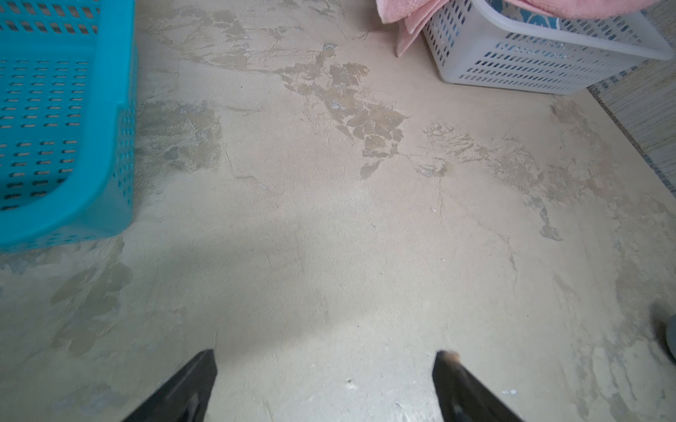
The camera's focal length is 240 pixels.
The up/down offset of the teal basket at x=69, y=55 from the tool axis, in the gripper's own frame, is 107 mm up.
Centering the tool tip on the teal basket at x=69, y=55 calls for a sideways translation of 252 mm to the left.
